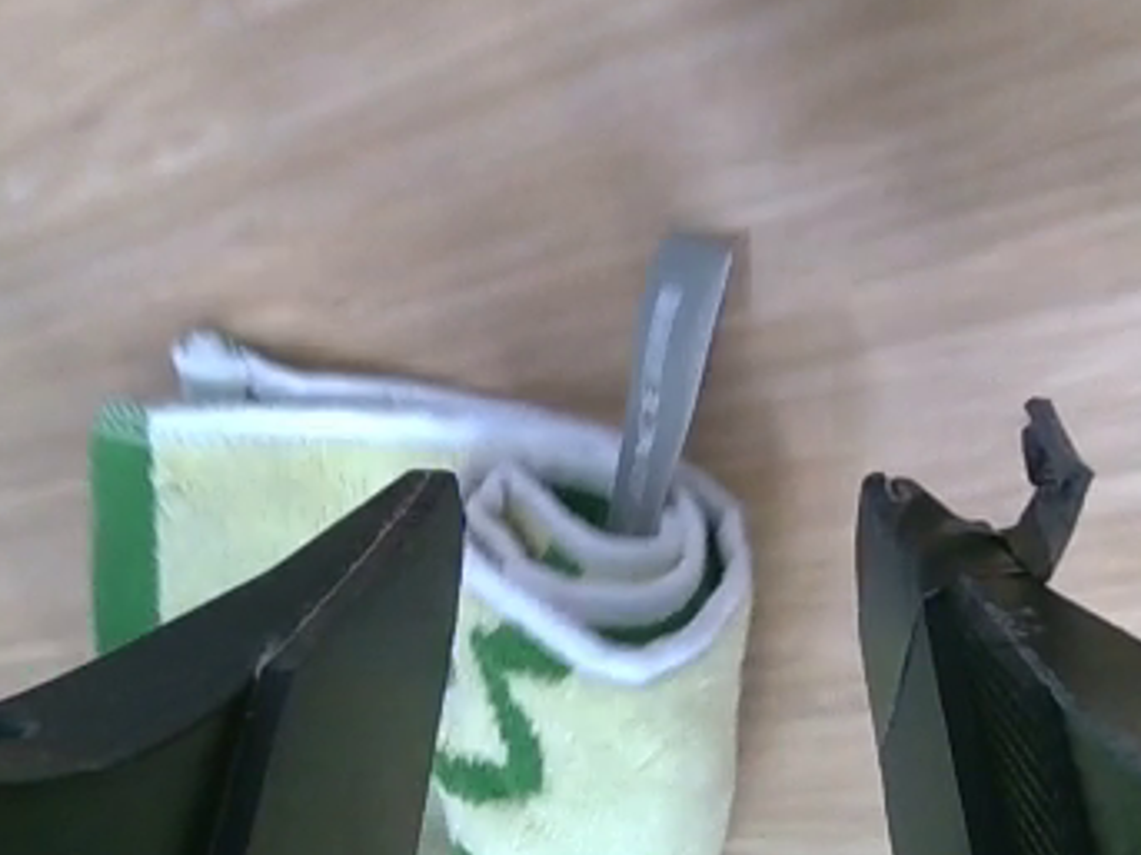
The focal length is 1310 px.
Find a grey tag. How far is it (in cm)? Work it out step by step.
Position in the image: (690, 271)
Edge pixels: (625, 535), (699, 238)
Size in pixels = sqrt((699 - 625)^2 + (535 - 238)^2) = 306 px
Real size ≈ 4.8 cm
Distance from the camera = focal length * real size / size in pixels = 1310 * 4.8 / 306 = 20.5 cm
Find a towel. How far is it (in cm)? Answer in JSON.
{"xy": [587, 743], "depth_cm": 20.1}
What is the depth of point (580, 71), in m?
0.189
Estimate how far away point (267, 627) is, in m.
0.096
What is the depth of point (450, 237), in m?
0.211
